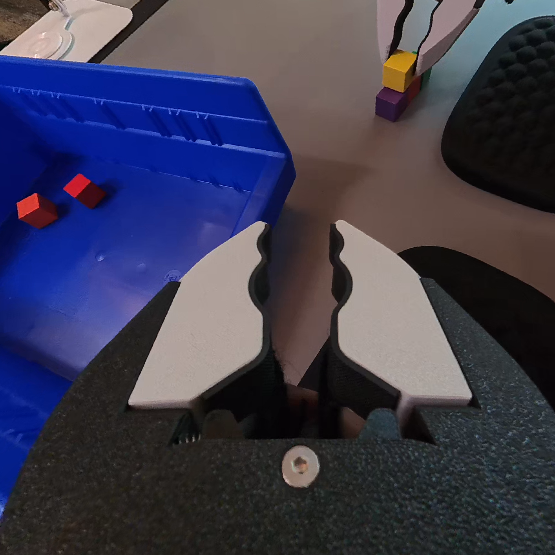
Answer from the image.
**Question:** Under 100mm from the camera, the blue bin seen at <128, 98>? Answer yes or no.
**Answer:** No

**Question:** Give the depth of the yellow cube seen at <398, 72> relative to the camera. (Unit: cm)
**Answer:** Close to 22.5cm.

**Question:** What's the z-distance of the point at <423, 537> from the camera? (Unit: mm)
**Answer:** Maybe 45mm.

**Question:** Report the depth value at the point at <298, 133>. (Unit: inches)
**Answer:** Estimated at 11.0in.

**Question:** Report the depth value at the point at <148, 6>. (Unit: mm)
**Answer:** Its depth is about 415mm.

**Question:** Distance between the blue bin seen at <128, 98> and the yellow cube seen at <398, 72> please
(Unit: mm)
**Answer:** Around 202mm.

